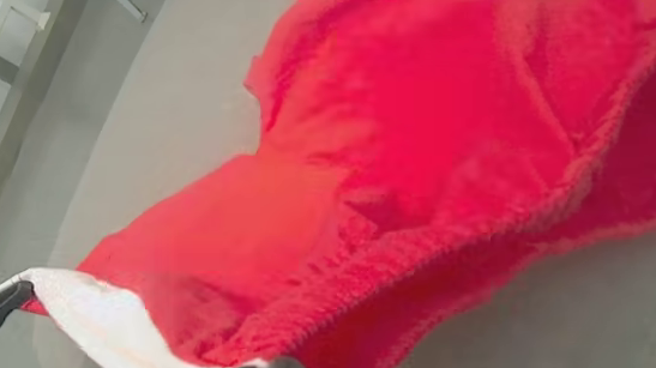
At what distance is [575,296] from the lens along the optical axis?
0.674ft

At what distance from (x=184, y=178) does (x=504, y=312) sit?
286 millimetres

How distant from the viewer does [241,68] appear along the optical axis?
45.8 cm

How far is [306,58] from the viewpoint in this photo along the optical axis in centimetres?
32.6

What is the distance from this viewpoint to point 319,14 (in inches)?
12.50

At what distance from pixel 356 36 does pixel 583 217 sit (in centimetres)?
14.7

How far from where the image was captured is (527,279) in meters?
0.219

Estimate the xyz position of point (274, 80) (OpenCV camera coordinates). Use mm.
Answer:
(-30, -55, 331)

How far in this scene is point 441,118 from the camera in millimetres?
249

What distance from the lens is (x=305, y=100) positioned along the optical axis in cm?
31.7

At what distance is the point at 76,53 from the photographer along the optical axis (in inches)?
64.22

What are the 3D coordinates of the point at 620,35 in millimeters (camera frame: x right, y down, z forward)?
(97, -48, 218)

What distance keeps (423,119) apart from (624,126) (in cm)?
7.4

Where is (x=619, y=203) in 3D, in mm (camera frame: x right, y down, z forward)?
(94, 7, 203)

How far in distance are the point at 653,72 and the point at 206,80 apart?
1.172ft

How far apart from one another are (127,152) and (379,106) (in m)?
0.344

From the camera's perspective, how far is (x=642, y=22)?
0.702 ft

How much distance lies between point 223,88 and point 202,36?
113 millimetres
